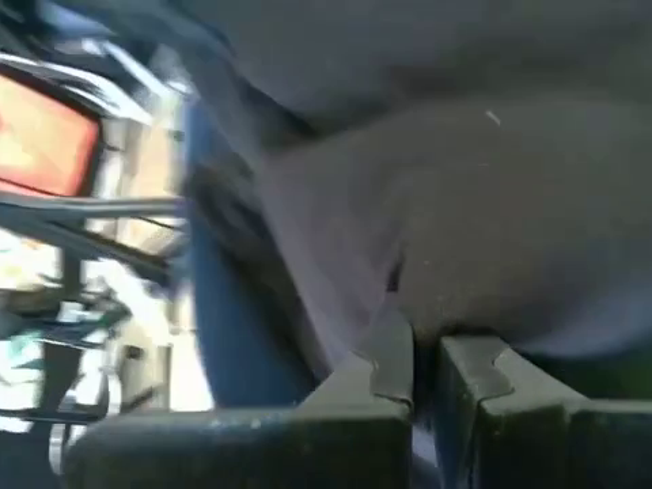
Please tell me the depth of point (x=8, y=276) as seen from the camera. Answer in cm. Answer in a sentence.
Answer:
Relative to the camera, point (x=8, y=276) sits at a depth of 235.1 centimetres.
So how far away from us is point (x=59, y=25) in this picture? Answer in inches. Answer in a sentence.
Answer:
From the viewpoint of this photo, point (x=59, y=25) is 6.9 inches away.
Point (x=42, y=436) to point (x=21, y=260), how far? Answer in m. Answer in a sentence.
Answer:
Point (x=21, y=260) lies at a distance from point (x=42, y=436) of about 1.006 metres.
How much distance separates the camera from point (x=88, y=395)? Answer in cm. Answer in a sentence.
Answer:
From the viewpoint of this photo, point (x=88, y=395) is 216.6 centimetres away.
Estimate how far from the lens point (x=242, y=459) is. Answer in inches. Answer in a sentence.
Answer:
The distance between the lens and point (x=242, y=459) is 1.4 inches.
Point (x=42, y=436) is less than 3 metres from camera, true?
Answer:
Yes.
